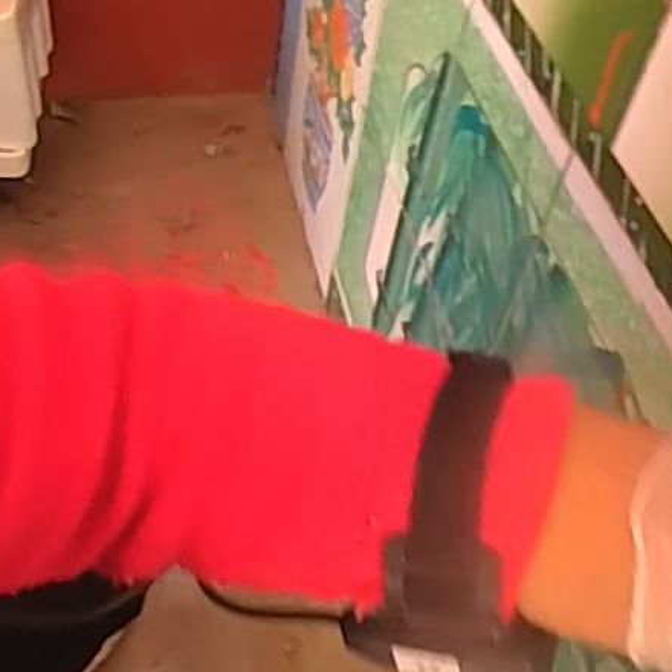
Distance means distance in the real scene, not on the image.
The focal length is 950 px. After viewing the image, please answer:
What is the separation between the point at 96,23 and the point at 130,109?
138 millimetres

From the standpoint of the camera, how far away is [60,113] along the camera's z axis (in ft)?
4.679

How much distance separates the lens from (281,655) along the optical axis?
3.119 ft

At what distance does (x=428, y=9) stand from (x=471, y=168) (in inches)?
6.03

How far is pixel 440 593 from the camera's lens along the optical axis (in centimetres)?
29.3

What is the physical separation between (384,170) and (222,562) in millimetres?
686

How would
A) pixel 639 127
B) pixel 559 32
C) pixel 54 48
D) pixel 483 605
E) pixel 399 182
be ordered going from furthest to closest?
1. pixel 54 48
2. pixel 399 182
3. pixel 559 32
4. pixel 639 127
5. pixel 483 605

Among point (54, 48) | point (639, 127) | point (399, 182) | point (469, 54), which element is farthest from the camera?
point (54, 48)

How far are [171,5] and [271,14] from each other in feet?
0.480

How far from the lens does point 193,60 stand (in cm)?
143.6

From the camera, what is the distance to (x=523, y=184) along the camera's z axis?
0.670 m

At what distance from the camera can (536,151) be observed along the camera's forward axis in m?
0.652

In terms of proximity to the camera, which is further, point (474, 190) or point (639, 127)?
point (474, 190)

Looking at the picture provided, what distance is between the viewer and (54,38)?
53.41 inches

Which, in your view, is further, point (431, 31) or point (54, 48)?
point (54, 48)

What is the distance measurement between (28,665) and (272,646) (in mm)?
462

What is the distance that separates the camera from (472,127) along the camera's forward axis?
2.439 ft

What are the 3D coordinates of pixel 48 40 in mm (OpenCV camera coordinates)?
(-415, -426, 1343)

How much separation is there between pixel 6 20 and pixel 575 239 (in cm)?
71.5

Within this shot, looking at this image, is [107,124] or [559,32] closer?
[559,32]

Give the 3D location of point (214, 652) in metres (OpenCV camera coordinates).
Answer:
(-0.122, 0.318, 0.950)

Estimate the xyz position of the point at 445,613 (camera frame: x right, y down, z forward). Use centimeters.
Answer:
(3.4, 8.7, 30.2)

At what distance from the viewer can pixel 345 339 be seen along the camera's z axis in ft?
1.034
